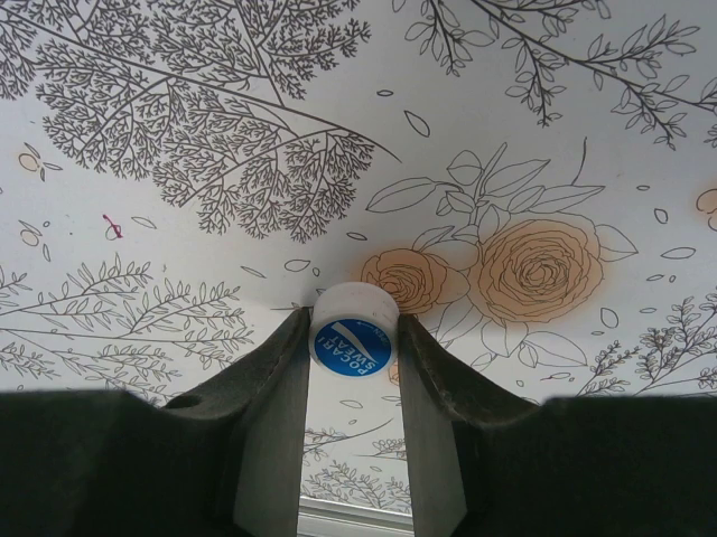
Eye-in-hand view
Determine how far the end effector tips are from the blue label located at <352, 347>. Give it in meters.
0.013
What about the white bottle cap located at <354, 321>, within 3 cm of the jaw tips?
yes
